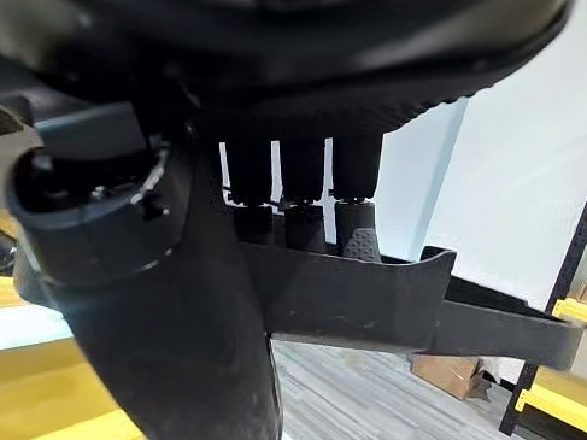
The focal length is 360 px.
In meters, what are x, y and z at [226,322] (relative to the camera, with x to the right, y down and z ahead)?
(-0.015, 0.023, 0.078)

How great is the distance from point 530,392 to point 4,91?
5.510ft

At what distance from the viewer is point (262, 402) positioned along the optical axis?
0.306 ft

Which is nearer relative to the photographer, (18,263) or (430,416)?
(18,263)

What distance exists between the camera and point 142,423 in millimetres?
87

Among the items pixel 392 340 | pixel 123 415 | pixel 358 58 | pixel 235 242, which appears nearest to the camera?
pixel 358 58

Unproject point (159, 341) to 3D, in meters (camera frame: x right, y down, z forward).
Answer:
(-0.028, 0.026, 0.074)

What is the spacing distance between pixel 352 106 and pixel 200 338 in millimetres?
58

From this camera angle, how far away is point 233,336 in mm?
81

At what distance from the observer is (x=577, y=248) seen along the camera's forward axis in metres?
1.368

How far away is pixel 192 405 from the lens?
3.27 inches

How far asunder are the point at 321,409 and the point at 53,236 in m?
1.346

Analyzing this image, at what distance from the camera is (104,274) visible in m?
0.065

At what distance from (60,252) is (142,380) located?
0.117 feet

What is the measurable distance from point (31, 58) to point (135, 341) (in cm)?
5.5

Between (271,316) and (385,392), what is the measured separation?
1.520 metres

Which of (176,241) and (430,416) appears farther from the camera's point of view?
(430,416)

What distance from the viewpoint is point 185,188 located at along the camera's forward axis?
6.7cm

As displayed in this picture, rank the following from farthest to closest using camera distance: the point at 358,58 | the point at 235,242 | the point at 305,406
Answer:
the point at 305,406
the point at 235,242
the point at 358,58

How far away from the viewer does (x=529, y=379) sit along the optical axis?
1.331 m

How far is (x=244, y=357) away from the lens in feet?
0.278

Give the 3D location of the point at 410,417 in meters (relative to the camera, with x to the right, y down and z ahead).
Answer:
(0.415, 0.704, 1.299)

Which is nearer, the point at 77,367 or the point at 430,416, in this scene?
the point at 77,367
